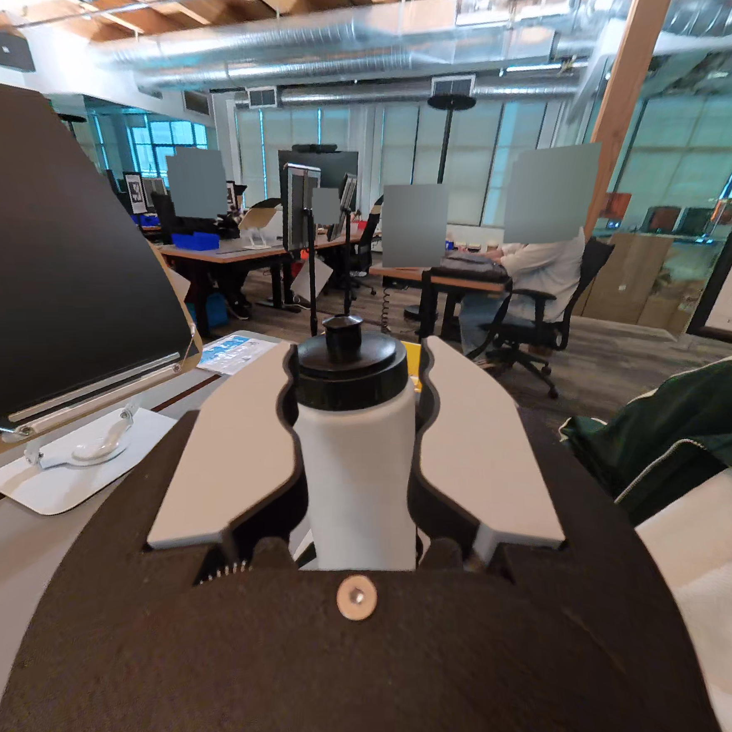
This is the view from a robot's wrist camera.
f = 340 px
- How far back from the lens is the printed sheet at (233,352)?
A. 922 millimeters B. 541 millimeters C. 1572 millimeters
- A.
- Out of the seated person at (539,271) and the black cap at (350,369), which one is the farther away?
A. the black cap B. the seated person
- B.
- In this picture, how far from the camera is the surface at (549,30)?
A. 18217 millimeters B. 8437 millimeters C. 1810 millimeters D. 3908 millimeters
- D.
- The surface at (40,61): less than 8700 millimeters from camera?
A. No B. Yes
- B.
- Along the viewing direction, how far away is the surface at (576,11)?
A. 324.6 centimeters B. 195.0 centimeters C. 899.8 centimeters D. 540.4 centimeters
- A.
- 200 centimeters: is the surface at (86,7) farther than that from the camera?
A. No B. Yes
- B.
